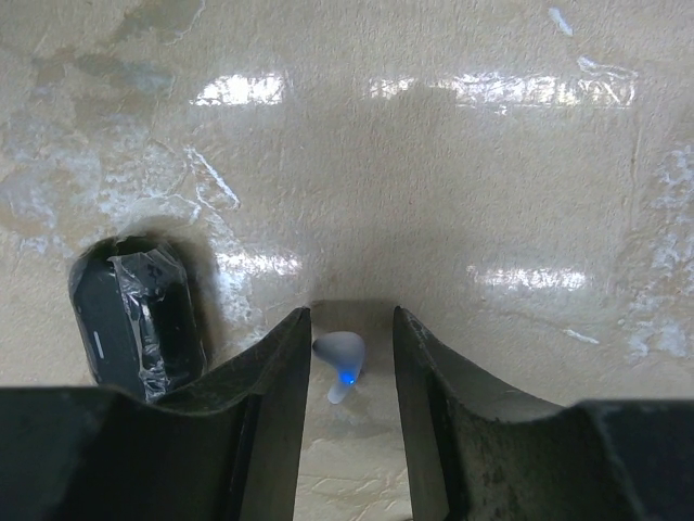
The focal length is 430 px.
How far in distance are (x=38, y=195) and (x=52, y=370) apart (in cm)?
7.4

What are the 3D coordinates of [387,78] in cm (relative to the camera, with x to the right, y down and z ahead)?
(1.0, -5.7, 12.9)

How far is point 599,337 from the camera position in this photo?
14.5 cm

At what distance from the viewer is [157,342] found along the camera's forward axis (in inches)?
5.50

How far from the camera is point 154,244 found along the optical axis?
0.14 m

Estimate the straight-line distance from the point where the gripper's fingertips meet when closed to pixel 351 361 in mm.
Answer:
17

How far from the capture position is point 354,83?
0.13 metres

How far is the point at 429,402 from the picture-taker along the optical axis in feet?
0.26

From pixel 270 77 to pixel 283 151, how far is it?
2.3cm

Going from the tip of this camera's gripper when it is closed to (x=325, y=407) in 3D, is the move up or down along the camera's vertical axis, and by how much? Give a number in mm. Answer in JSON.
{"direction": "down", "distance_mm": 37}

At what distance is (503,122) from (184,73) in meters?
0.10

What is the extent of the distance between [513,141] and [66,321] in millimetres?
179

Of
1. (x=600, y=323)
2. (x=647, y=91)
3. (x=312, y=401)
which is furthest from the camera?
(x=312, y=401)

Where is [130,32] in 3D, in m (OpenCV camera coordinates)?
(-0.071, -0.074, 0.133)

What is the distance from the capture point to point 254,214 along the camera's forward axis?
0.481ft

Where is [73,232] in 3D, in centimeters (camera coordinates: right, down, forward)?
(-10.5, -1.3, 15.7)

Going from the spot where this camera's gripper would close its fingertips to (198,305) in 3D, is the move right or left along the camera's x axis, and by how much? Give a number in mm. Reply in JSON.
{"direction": "left", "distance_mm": 57}

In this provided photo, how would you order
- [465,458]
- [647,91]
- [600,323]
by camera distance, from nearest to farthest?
[465,458]
[647,91]
[600,323]

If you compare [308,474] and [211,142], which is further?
[308,474]

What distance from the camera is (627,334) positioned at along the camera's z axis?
0.473 ft

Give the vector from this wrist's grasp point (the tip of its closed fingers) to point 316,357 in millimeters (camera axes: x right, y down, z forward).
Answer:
(-13, 16, 11)

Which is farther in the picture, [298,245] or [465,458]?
[298,245]

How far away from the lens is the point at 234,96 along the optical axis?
0.445 ft

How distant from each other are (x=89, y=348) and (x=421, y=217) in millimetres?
121

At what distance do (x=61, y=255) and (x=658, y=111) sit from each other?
0.682ft

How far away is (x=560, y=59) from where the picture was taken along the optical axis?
12.2cm

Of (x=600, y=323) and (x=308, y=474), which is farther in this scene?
(x=308, y=474)
